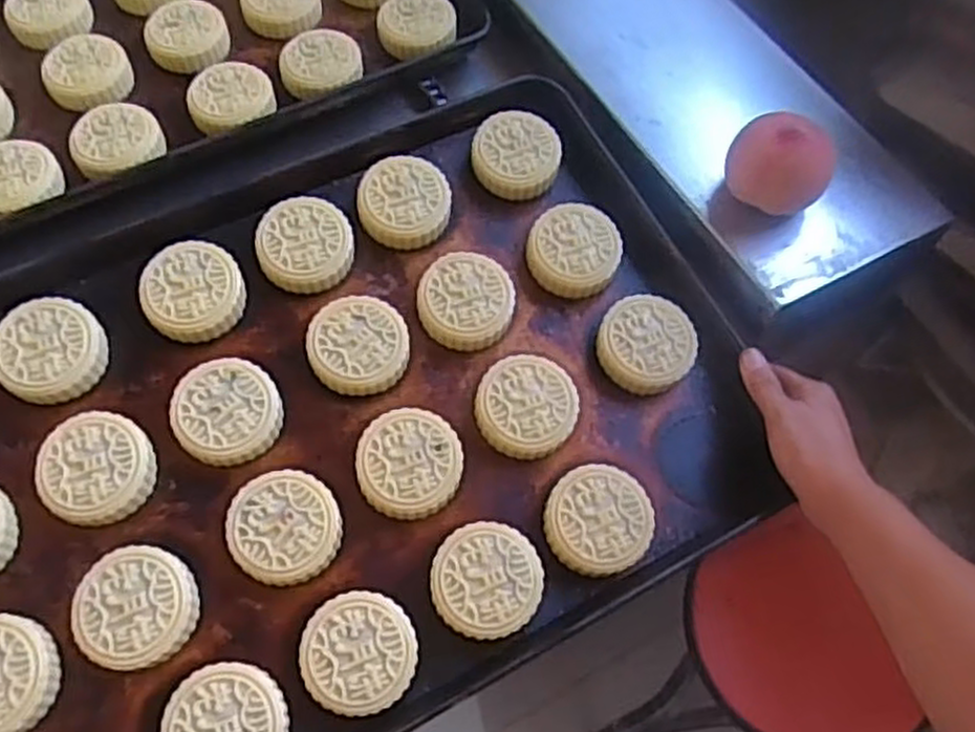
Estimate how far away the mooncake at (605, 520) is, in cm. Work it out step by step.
Opposite edges: (596, 463), (596, 577)
True size ≈ 7.7 cm
Apparent size = 577 - 463 = 114 px
Focal length ≈ 810 px
Distance = focal length × true size / apparent size = 810 × 7.7 / 114 = 54.7 cm
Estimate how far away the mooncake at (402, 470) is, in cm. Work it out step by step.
Opposite edges: (409, 407), (409, 520)
True size ≈ 7.7 cm
Apparent size = 520 - 407 = 113 px
Distance = focal length × true size / apparent size = 810 × 7.7 / 113 = 55.2 cm
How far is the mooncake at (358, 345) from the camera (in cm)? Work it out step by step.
Opposite edges: (305, 345), (410, 345)
True size ≈ 7.6 cm
Apparent size = 410 - 305 = 105 px
Distance = focal length × true size / apparent size = 810 × 7.6 / 105 = 58.6 cm
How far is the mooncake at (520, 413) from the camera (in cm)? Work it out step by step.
Opposite edges: (474, 407), (580, 407)
True size ≈ 7.5 cm
Apparent size = 580 - 474 = 106 px
Distance = focal length × true size / apparent size = 810 × 7.5 / 106 = 57.3 cm
